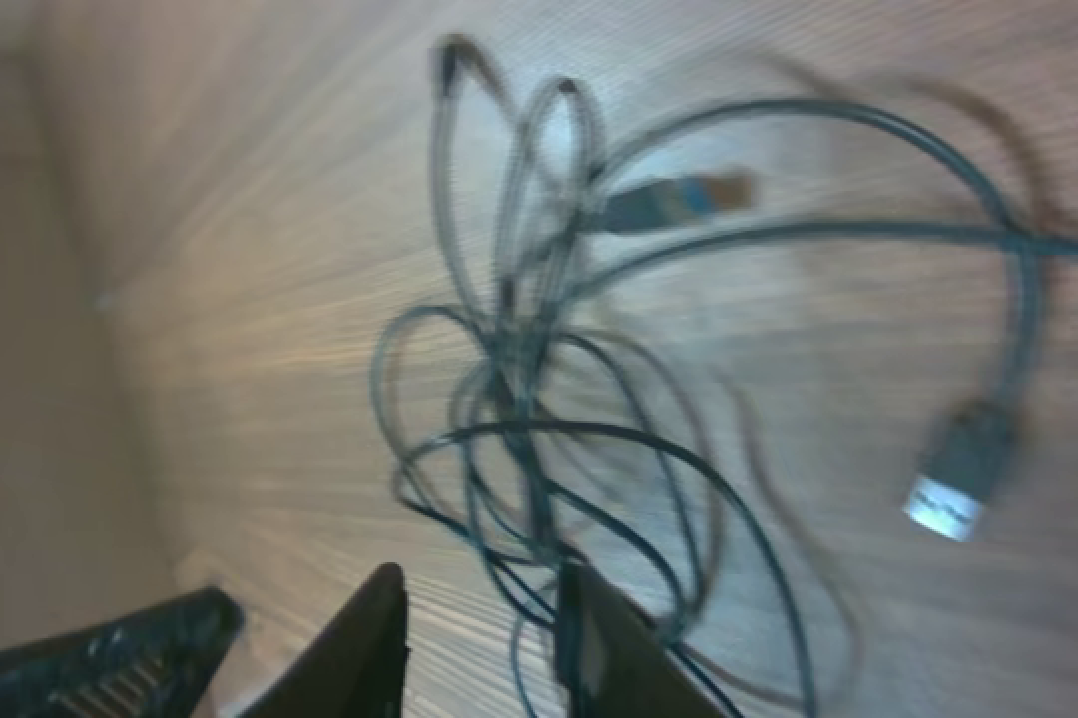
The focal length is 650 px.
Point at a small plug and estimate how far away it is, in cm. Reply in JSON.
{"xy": [971, 451], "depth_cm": 15.6}
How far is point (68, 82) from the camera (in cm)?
59.8
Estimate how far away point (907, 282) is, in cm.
15.7
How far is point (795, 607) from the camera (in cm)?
19.9
